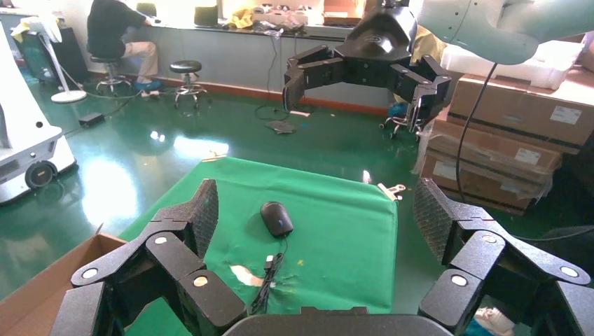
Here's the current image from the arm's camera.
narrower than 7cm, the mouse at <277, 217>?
Yes
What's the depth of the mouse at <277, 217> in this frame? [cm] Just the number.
70.3
